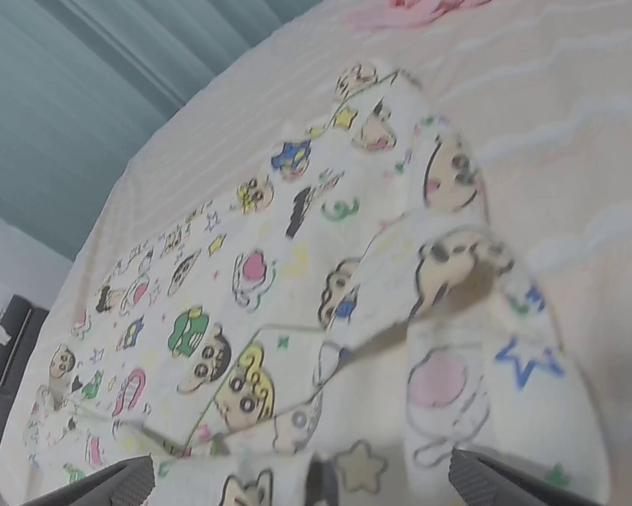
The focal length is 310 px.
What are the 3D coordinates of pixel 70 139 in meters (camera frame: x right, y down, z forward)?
(-1.312, -0.669, 1.408)

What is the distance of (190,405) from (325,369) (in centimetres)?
10.8

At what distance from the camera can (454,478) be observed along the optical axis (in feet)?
0.26

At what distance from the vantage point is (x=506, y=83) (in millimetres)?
200

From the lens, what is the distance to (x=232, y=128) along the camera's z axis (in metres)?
0.53

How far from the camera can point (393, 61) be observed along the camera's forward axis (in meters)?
0.32

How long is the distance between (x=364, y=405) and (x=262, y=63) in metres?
0.85

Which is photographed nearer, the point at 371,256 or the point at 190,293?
the point at 371,256

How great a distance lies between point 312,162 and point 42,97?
1.82m

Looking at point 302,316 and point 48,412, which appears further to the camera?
point 48,412

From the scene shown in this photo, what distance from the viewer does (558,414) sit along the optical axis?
7.3cm

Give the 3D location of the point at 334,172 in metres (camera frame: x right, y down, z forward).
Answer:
(0.013, -0.056, 0.222)

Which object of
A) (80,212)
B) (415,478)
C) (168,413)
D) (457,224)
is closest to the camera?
(415,478)

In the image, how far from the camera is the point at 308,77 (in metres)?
0.45

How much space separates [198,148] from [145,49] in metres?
1.05

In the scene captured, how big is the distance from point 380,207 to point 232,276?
0.13m

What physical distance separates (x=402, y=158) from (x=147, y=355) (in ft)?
0.90

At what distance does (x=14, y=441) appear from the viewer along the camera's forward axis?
1.419ft

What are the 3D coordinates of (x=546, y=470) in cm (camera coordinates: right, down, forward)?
(6.8, 5.9, 6.6)

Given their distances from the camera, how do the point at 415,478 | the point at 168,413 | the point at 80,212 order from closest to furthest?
the point at 415,478, the point at 168,413, the point at 80,212

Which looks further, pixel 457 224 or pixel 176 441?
pixel 176 441

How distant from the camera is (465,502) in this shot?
0.07 m

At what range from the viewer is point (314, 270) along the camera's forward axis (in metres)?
0.18
